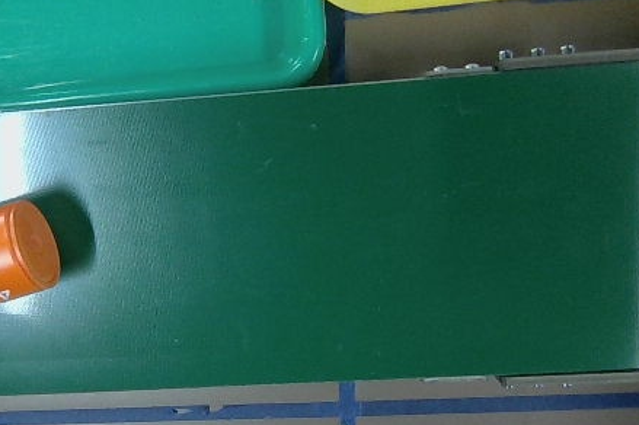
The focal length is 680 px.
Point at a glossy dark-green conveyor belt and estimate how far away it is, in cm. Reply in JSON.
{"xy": [450, 224], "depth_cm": 33.1}
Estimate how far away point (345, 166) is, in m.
0.33
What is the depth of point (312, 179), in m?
0.33
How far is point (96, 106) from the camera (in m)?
0.34
